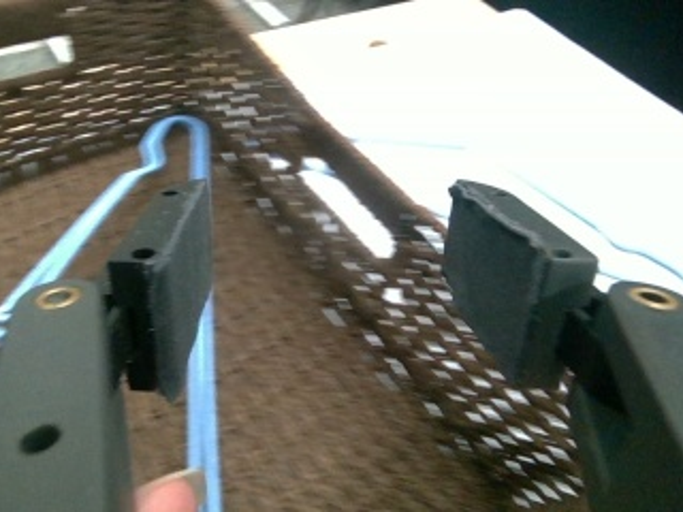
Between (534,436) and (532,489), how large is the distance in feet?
0.117

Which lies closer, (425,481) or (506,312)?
(506,312)

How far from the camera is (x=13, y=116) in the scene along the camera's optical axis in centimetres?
28.5

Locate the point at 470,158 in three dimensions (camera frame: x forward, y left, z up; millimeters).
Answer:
(450, -121, 92)

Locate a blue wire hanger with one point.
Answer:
[205, 350]

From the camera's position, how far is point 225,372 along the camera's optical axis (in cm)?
26.6

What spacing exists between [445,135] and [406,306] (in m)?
0.260

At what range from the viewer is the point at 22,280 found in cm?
26.5

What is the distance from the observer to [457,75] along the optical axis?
21.03 inches

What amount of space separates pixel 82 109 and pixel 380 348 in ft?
0.876

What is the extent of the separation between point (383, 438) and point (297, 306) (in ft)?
0.315

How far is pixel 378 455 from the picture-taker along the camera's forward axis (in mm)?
261

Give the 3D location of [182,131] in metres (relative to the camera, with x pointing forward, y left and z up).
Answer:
(0.369, 0.130, 0.102)

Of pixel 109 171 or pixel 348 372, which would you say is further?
pixel 109 171

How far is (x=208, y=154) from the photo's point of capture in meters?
0.360

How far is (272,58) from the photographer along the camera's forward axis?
274 millimetres

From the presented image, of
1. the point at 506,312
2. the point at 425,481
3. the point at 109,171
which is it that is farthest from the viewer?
the point at 109,171

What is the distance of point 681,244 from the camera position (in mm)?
449
